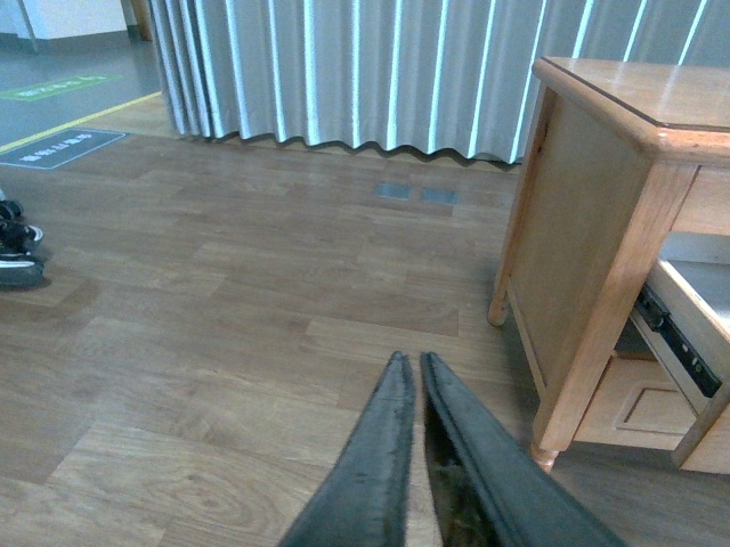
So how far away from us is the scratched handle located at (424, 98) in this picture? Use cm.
I can't tell, because I don't see any scratched handle.
Find the distance between the floor located at (207, 296) and the camera. Use cm.
109.0 cm.
how far away is the spot at (691, 495) from the camera in this shot
Use cm.
67.3 cm.
